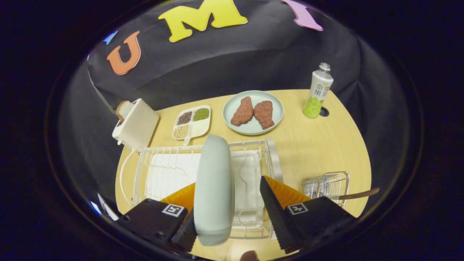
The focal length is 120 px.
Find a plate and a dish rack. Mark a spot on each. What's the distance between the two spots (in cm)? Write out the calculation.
Plate: pixel (252, 128), depth ≈ 36.3 cm
Dish rack: pixel (168, 164), depth ≈ 31.8 cm
Offset across the image ≈ 29.8 cm
Depth offset = 36.3 − 31.8 = 4.5 cm
Straight-line distance = √(offset across the image² + depth offset²) = √(29.8² + 4.5²) = 30.1 cm
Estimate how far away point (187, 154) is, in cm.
33.2
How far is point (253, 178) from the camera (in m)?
0.26
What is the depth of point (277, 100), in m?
0.39
